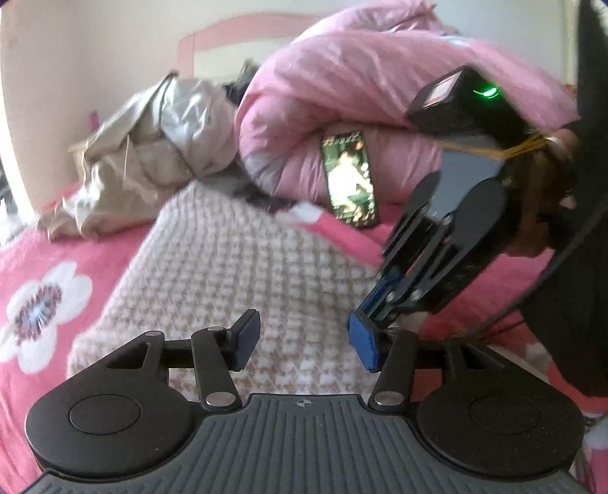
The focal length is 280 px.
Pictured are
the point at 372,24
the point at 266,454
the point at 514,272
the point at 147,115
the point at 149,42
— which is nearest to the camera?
the point at 266,454

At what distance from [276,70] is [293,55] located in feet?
0.132

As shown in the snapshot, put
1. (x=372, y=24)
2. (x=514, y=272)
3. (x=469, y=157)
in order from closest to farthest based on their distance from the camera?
(x=469, y=157)
(x=514, y=272)
(x=372, y=24)

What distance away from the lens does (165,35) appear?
1.152 meters

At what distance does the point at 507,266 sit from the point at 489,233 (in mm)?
316

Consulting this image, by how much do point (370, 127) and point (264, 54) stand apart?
1.083m

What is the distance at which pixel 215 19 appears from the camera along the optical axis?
1.092 metres

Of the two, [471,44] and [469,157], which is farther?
[471,44]

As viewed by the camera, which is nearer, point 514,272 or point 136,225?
point 514,272

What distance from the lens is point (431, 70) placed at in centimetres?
36.5

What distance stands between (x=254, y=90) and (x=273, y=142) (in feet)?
0.352

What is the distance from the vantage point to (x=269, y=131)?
0.451 m

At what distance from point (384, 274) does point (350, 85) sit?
13.47 inches

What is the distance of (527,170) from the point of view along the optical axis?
133mm

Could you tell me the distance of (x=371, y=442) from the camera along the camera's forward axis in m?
0.048

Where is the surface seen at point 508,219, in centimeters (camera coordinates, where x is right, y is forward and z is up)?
(11.0, 12.6, 1.7)

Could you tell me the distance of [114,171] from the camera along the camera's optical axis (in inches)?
19.15

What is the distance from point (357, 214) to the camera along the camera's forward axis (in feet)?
1.517

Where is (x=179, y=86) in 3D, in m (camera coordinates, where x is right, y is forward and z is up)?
(-0.275, 0.508, 0.363)

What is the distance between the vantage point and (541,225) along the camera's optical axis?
0.497 feet

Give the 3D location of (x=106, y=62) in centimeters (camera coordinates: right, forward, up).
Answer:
(-133.2, 124.3, 127.0)

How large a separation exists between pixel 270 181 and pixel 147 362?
460 millimetres

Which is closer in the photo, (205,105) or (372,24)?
(205,105)
